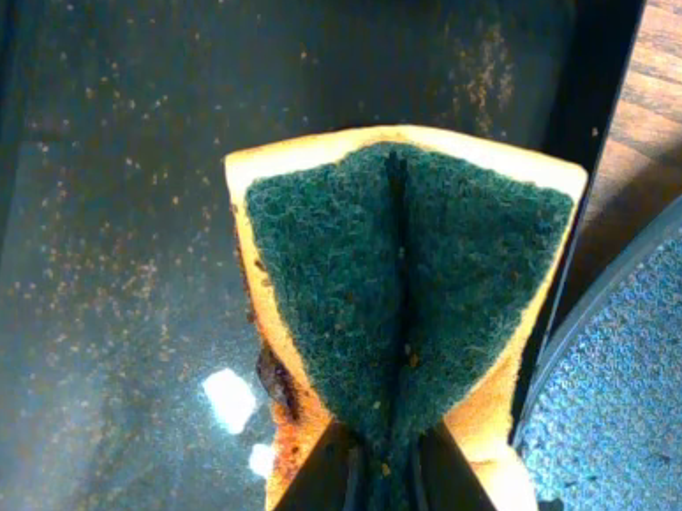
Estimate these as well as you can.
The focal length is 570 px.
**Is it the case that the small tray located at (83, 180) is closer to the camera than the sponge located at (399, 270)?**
no

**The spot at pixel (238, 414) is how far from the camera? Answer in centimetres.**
20cm

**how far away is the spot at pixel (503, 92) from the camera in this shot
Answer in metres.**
0.18m

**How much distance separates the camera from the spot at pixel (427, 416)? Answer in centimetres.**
8cm

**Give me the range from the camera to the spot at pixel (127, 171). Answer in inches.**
8in

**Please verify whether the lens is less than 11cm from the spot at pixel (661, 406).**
no

